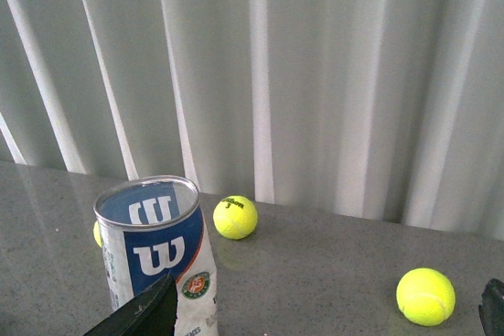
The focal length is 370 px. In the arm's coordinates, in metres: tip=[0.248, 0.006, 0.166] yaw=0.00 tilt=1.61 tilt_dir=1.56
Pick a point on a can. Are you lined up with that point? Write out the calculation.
Can: at (153, 232)
Going straight down, the gripper lands: below the image
Error right in the image ≈ -0.103 m
Error up in the image ≈ 0.130 m
Image right, in the arm's axes = (cos(yaw), sin(yaw)) = (cos(0.00), sin(0.00)) = (1.000, 0.000)
Image up, in the arm's axes = (-sin(yaw), cos(yaw)) = (0.000, 1.000)
Move = error right × image right + error up × image up = -0.103 × (1.000, 0.000) + 0.130 × (0.000, 1.000) = (-0.103, 0.130) m
Target = tip + move = (0.248, 0.006) + (-0.103, 0.130) = (0.145, 0.136) m
Length of the move = √((-0.103)² + 0.130²) = 0.166 m
Lined up (within 0.02 m)? 0.166 ≥ 0.02, so no
